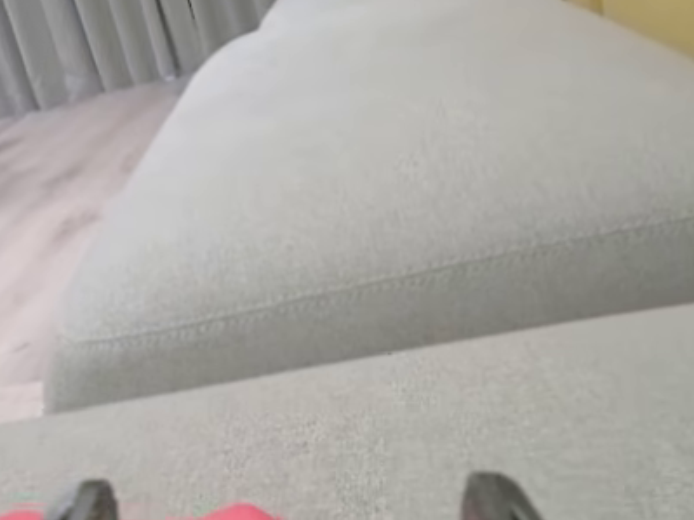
Looking through the camera, the spot at pixel [689, 129] is about 23.5 in away.
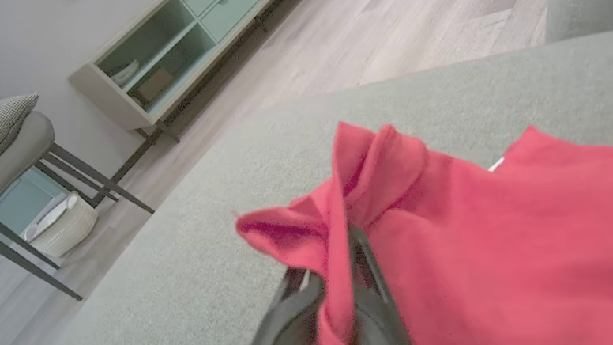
Looking through the camera, the spot at pixel [91, 104] is about 81.9 in away.
